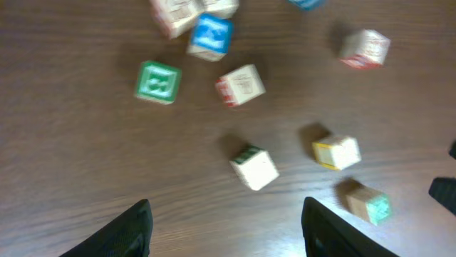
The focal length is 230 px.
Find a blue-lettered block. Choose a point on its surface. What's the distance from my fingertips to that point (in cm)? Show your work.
Where the fingertips would meet: at (226, 211), depth ≈ 9.5 cm
Blue-lettered block: at (211, 36), depth ≈ 20.6 cm
Ahead = object depth - fingertip depth = 20.6 - 9.5 = 11.1 cm
Right of the fingertips ≈ -1.4 cm
Down from the fingertips ≈ -11.6 cm
Distance = √(ahead² + right² + down²) = √(11.1² + (-1.4)² + (-11.6)²) = 16.1 cm
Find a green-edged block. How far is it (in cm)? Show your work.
Pixel: (159, 78)
Edges: (138, 77), (178, 87)
Span in the image = √((178 - 138)² + (87 - 77)²) = 41 px
True span ≈ 3.4 cm
Distance from the camera = focal length × true span / span in the image = 230 × 3.4 / 41 = 19.1 cm
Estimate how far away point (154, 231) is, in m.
0.23
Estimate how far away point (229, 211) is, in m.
0.25
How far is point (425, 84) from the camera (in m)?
0.32
